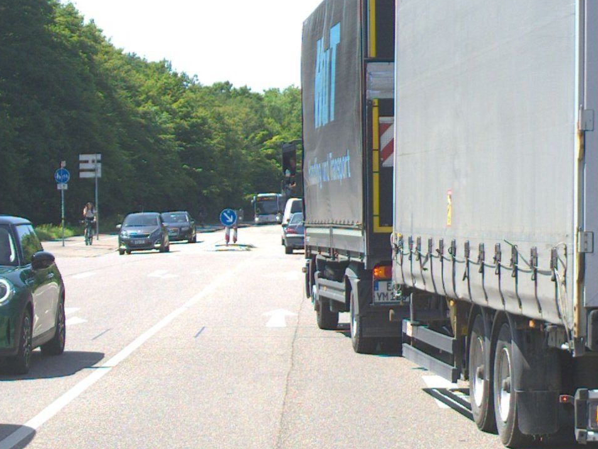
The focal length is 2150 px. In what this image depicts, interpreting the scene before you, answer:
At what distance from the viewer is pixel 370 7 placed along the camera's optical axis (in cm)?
1945

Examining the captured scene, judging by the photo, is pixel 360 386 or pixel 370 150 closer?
pixel 360 386

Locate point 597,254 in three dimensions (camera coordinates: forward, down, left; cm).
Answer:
(1045, 14, -145)

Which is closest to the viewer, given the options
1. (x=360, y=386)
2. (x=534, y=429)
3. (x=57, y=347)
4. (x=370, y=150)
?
(x=534, y=429)

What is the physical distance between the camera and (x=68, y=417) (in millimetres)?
15589

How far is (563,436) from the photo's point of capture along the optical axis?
1257 centimetres

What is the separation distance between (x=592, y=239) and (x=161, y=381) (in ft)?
27.8

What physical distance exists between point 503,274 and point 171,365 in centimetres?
736

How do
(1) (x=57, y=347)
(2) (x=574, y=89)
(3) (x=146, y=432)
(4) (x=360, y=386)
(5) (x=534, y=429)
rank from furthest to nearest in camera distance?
1. (1) (x=57, y=347)
2. (4) (x=360, y=386)
3. (3) (x=146, y=432)
4. (5) (x=534, y=429)
5. (2) (x=574, y=89)

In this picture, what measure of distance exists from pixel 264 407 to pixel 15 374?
3.79 metres

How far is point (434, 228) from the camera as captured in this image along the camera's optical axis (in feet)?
54.2

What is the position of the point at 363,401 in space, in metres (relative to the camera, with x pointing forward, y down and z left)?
(16.87, 1.37, -0.50)

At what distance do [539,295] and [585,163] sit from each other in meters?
1.52

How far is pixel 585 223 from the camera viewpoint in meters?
10.7

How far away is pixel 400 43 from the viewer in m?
19.5

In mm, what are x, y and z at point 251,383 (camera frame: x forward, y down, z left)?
(18384, 1350, 404)

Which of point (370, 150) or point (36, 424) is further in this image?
point (370, 150)

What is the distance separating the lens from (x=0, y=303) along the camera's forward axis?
18.9 m

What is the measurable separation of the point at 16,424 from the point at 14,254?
19.9 feet

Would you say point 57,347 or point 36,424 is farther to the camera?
point 57,347

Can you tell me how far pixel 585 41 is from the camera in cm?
1076

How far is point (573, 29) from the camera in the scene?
11.1 meters

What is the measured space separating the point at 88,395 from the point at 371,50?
4337mm
